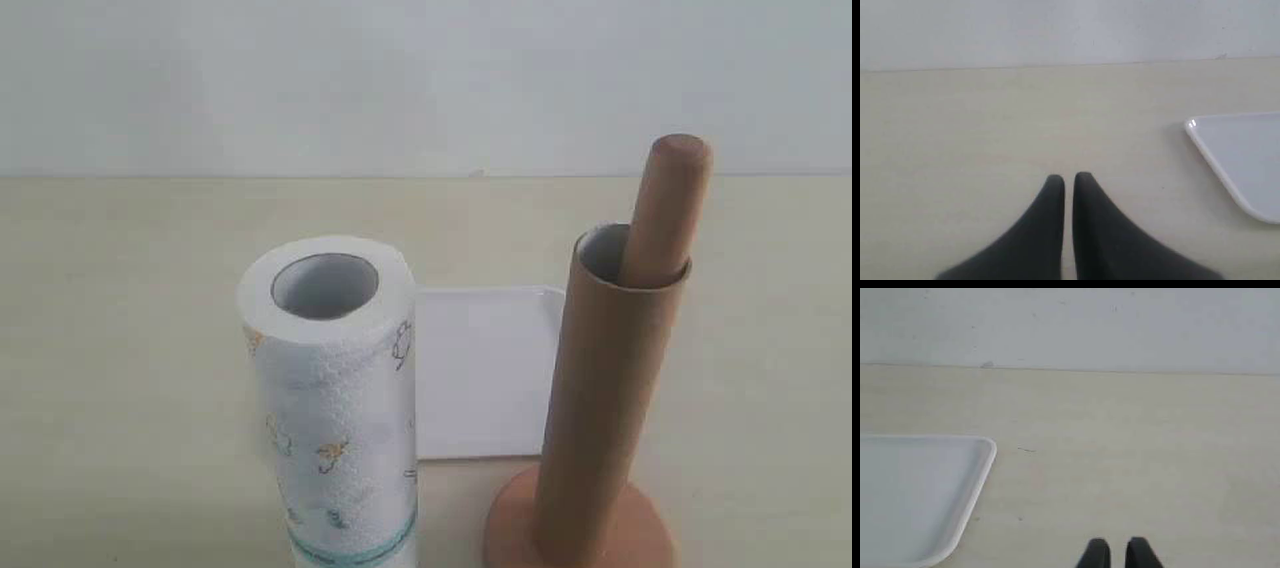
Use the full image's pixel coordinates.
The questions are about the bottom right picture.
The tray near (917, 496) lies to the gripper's left.
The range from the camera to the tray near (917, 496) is 40.4cm.
